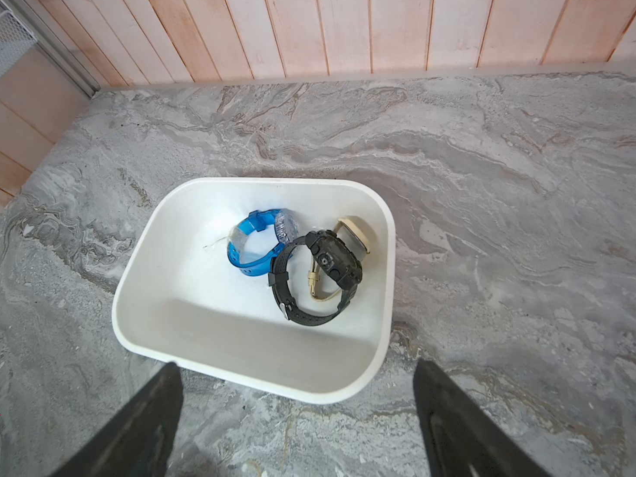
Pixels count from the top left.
Robot, how far forward along the gripper's axis is the blue watch located at <258, 220> from your fingertips in centimetres?

22

I'd like the distance from the camera to the black watch located at <334, 256>. In centimetres, please.

23

How far should you strafe to line up with the blue watch located at <258, 220> in centimetres?

5 to the left

To center the gripper on the black watch located at <334, 256>, go left or right?

right

